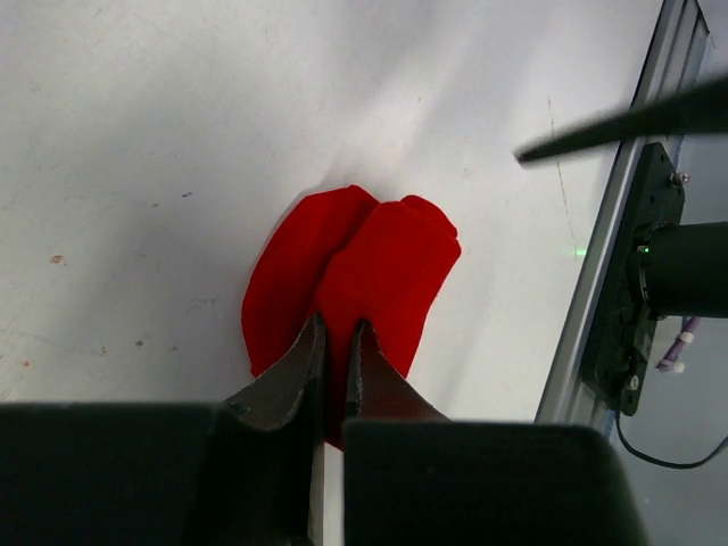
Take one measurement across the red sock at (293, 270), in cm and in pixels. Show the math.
True size ~ 6.6 cm
Opposite edges: (246, 348), (344, 188)
Apparent size = sqrt((344 - 246)**2 + (348 - 188)**2) = 188 px
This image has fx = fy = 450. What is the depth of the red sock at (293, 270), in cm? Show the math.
Distance = focal length * true size / apparent size = 450 * 6.6 / 188 = 15.8 cm
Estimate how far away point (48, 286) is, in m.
0.116
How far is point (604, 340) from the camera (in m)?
0.280
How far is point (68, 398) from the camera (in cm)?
11.9
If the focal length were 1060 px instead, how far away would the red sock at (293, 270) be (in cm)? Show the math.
Distance = focal length * true size / apparent size = 1060 * 6.6 / 188 = 37.2 cm
